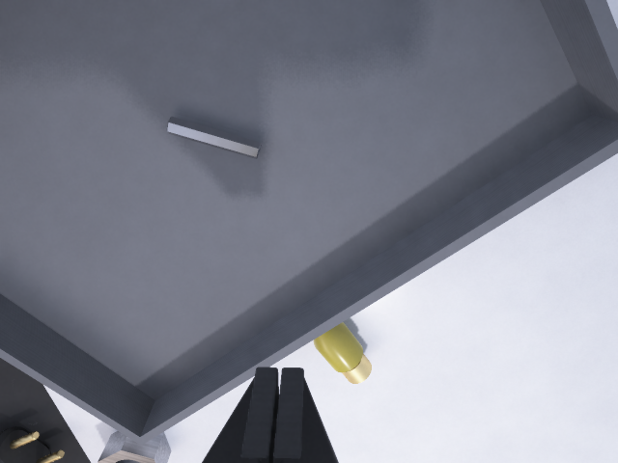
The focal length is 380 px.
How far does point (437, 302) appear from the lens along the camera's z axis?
18.6 cm

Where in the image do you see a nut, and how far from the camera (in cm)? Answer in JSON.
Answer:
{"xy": [135, 451], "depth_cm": 21.2}

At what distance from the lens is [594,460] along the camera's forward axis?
0.243 metres

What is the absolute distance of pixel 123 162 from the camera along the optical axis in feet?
0.491

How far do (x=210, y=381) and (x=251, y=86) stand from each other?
137mm

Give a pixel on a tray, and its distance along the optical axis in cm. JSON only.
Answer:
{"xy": [292, 231], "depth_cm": 16.4}

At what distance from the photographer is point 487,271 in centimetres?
17.8

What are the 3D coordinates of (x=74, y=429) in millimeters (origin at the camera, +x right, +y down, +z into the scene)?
(-139, 118, 228)

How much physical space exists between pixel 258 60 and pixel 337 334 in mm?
119

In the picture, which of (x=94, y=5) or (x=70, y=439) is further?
(x=70, y=439)

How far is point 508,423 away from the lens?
227mm

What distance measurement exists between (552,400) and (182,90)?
0.817 feet

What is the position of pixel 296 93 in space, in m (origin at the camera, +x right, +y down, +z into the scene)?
(-0.004, -0.050, 0.138)

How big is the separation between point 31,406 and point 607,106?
1.011ft

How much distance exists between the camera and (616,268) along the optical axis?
0.581 feet

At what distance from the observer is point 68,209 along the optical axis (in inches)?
6.26

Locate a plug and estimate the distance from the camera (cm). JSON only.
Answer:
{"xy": [344, 353], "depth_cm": 17.7}

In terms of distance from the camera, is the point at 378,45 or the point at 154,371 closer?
the point at 378,45

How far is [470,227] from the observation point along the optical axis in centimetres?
14.1

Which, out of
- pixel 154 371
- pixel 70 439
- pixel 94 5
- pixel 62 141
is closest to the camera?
pixel 94 5
